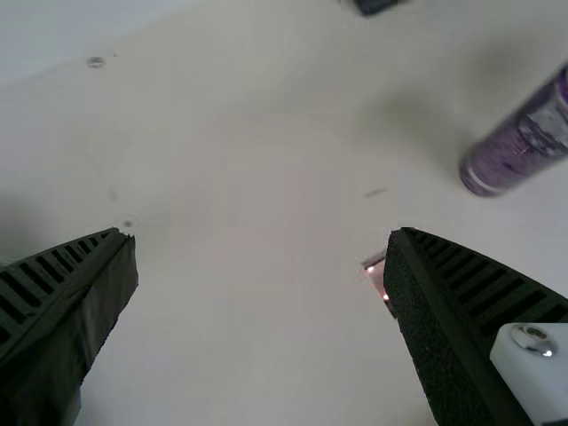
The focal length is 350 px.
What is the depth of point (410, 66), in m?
0.405
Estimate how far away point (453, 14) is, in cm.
42.5
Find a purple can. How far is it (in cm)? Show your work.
Pixel: (529, 142)
Endpoints: (508, 119), (549, 165)
Span in the image = sqrt((549 - 508)^2 + (165 - 119)^2) = 62 px
Actual span: about 5.2 cm
Depth = focal length * actual span / span in the image = 350 * 5.2 / 62 = 29.4 cm
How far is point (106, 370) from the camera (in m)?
0.316
